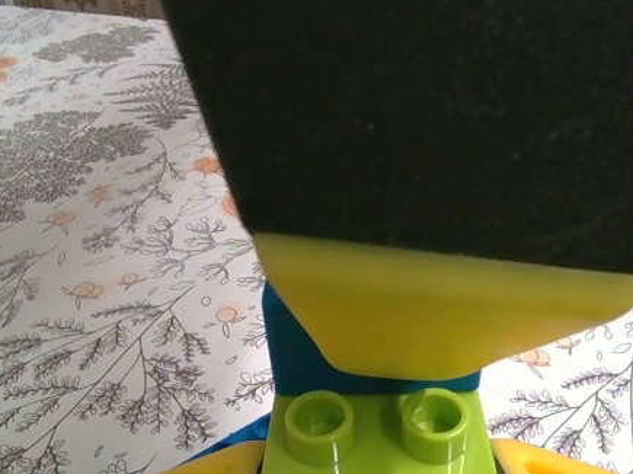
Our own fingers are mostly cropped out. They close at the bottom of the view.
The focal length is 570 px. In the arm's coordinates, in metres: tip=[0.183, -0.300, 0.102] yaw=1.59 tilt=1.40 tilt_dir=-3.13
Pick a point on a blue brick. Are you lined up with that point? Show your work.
Blue brick: pixel (301, 359)
Spot straight below the gripper: (378, 469)
Offset right in the picture ~ -0.012 m
Offset up in the picture ~ 0.002 m
Picture right, in the arm's axes = (cos(yaw), sin(yaw)) = (cos(1.59), sin(1.59)) = (-0.019, 1.000)
Picture up, in the arm's axes = (-sin(yaw), cos(yaw)) = (-1.000, -0.019)
Move = offset right * picture right + offset up * picture up = -0.012 * (-0.019, 1.000) + 0.002 * (-1.000, -0.019) = (-0.002, -0.012) m
Target = tip + move = (0.183, -0.300) + (-0.002, -0.012) = (0.181, -0.312) m
Distance to move = sqrt((-0.002)**2 + (-0.012)**2) = 0.012 m
Lined up (within 0.02 m)? 0.012 < 0.02, so yes
